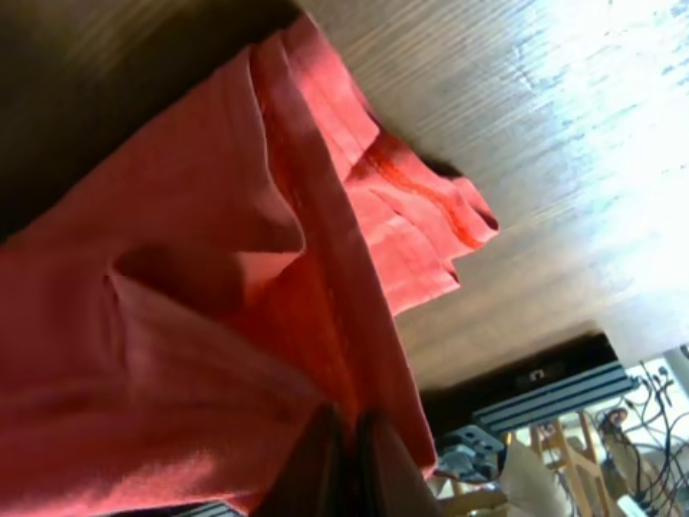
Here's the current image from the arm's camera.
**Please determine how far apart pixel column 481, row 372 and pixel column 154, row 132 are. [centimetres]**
26.2

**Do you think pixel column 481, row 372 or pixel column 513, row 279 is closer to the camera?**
pixel column 513, row 279

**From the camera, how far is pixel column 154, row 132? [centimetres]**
15.3

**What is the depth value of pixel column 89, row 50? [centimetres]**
14.4

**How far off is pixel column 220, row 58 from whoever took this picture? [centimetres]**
15.0

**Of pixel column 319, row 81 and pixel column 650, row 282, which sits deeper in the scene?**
pixel column 650, row 282

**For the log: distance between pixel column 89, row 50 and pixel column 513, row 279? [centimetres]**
21.4

